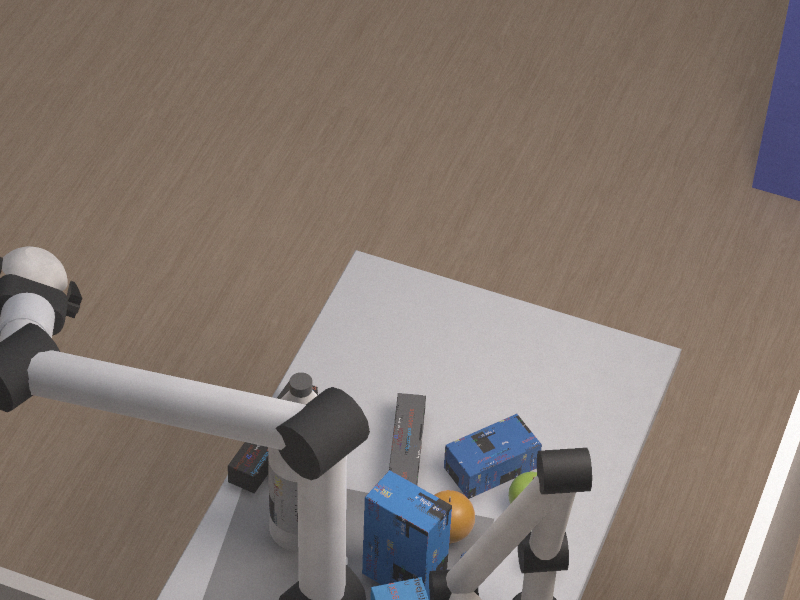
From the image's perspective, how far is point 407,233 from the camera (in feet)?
14.71

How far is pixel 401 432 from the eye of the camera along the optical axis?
3283 mm

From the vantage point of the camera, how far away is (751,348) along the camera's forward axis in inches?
169.57

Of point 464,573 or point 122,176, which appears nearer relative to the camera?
point 464,573

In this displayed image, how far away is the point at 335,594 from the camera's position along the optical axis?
9.677ft

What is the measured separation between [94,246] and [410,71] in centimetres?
81.2

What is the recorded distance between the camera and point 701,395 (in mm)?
4224

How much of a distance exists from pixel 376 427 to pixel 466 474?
182 mm

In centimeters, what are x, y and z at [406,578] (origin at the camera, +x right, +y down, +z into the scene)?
(0.9, 37.6, 309.6)

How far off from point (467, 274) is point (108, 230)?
2.311 ft

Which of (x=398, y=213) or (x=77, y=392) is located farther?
(x=398, y=213)

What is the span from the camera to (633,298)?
4385mm

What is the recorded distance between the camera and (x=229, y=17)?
491.1cm

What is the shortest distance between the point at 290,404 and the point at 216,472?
1.34 m

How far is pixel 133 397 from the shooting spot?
2.78 meters

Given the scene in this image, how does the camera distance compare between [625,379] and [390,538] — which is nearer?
[390,538]

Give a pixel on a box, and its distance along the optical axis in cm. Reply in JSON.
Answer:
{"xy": [491, 456], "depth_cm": 323.9}

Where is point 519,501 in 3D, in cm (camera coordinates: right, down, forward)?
(14.8, 24.9, 283.7)
